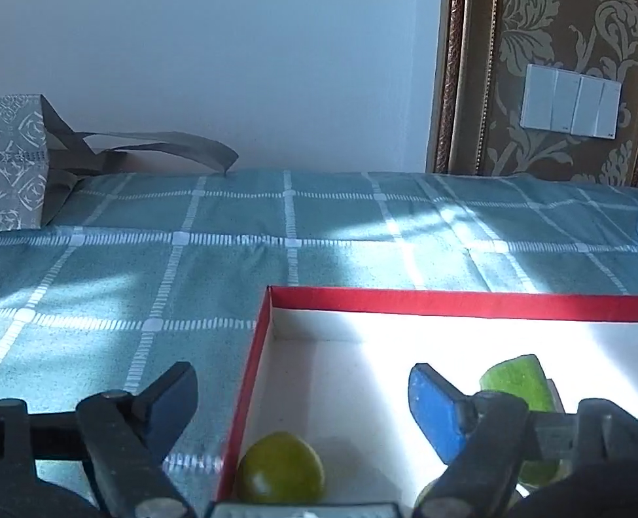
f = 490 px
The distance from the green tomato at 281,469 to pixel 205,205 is 31.8 centimeters.
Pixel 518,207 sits 49.5 centimeters from the camera.
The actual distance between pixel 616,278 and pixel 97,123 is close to 64.7 centimeters.
